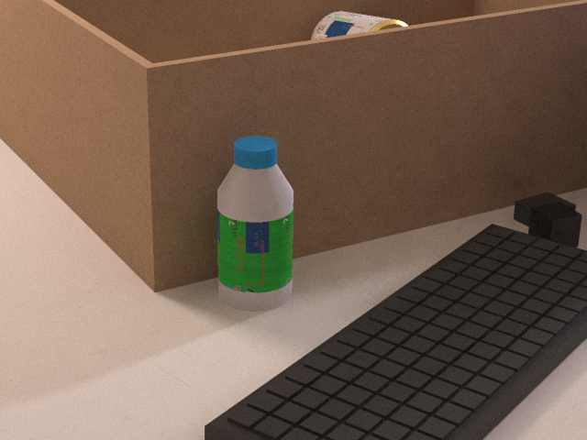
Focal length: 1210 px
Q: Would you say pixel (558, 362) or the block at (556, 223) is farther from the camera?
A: The block at (556, 223).
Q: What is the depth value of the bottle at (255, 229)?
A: Around 831 mm.
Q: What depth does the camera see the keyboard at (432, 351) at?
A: Around 777 mm.
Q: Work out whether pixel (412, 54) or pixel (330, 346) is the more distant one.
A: Pixel (412, 54).
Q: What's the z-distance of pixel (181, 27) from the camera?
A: Around 1253 mm.
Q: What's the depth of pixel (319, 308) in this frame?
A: Around 863 mm.
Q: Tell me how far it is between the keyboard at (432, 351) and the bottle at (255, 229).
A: Around 149 mm.
